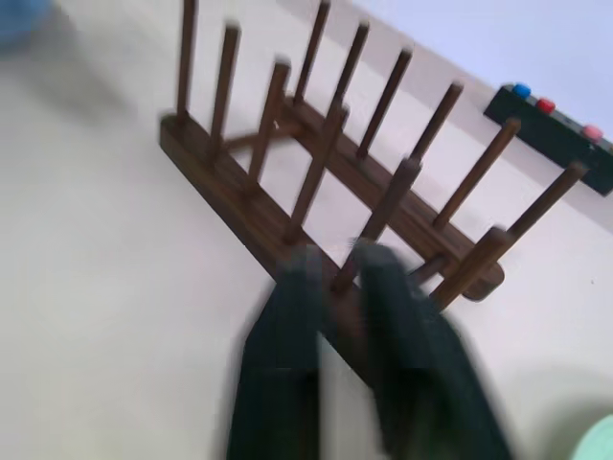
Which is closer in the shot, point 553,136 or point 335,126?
point 335,126

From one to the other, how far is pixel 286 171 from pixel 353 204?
0.181 feet

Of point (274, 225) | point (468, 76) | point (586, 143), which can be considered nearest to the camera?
point (274, 225)

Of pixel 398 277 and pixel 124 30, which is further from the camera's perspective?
pixel 124 30

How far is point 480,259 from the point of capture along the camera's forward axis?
14.0 centimetres

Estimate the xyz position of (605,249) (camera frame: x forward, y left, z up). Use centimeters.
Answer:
(32.9, -26.8, -1.7)

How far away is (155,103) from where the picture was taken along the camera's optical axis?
29.1cm

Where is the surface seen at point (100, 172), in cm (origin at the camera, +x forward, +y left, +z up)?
(22.5, 12.1, 3.5)

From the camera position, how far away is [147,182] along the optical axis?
232mm

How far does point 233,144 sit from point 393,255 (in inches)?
7.51

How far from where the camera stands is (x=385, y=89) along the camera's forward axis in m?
0.256

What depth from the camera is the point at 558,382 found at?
211mm

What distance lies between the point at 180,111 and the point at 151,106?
6.1 cm

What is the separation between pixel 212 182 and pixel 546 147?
42.7cm

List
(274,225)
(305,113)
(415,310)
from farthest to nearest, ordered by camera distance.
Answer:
(305,113), (274,225), (415,310)

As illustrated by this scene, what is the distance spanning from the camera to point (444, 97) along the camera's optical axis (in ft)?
0.715

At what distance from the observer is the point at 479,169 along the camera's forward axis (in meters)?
0.223

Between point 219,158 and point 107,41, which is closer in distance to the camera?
point 219,158

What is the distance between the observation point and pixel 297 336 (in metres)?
0.065

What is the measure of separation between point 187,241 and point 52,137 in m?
0.115

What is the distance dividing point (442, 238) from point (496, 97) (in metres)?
0.328

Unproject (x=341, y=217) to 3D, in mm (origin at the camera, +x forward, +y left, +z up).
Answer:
(261, -27, 9)

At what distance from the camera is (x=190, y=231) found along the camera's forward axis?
0.215 m
